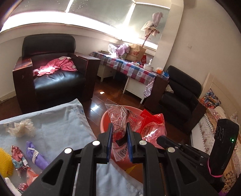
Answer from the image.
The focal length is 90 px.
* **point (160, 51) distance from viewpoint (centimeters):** 148.4
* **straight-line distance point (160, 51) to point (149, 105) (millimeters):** 1107
